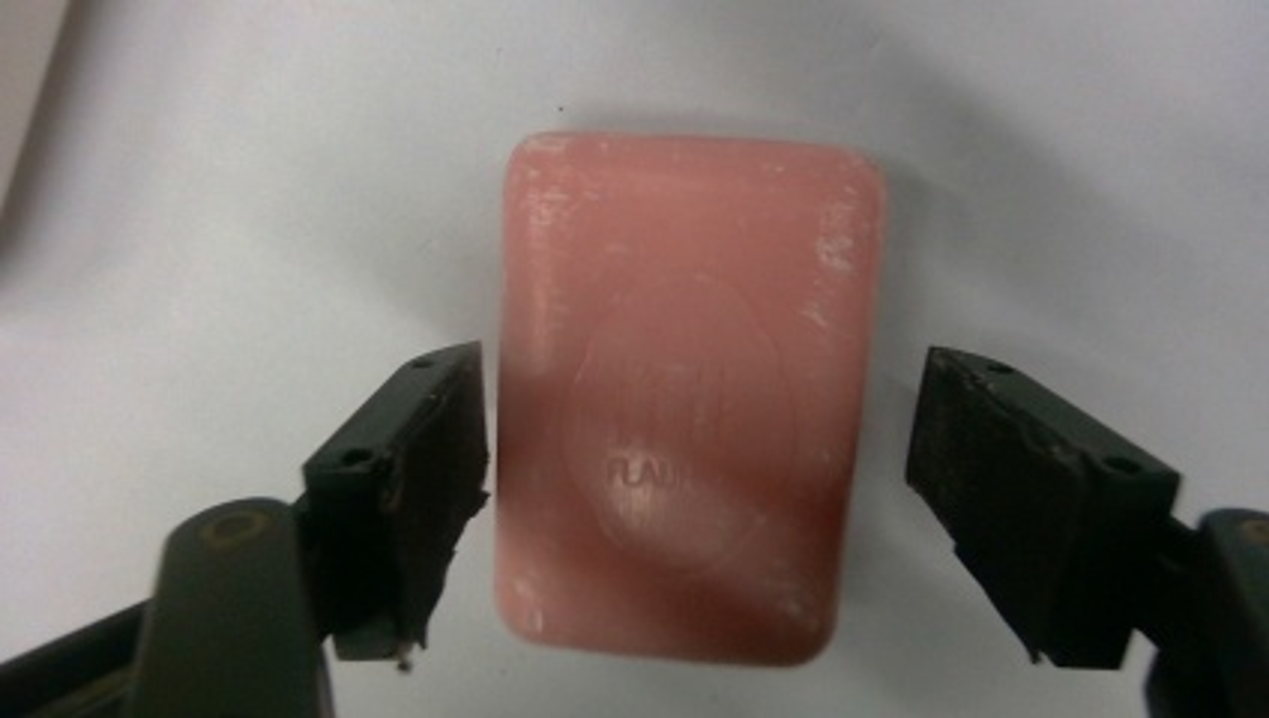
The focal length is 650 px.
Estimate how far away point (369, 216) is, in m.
0.117
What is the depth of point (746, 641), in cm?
9.6
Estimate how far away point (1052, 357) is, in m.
0.117
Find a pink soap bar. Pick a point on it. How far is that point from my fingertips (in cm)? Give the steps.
Where the fingertips would meet: at (684, 396), depth ~ 11.2 cm
Pink soap bar: at (692, 246), depth ~ 8.6 cm
Forward = object depth - fingertip depth = 8.6 - 11.2 = -2.6 cm
Right of the fingertips ~ -0.1 cm
Down from the fingertips ~ -2.1 cm
Straight-line distance = sqrt(forward**2 + right**2 + down**2) = sqrt((-2.6)**2 + (-0.1)**2 + (-2.1)**2) = 3.3 cm
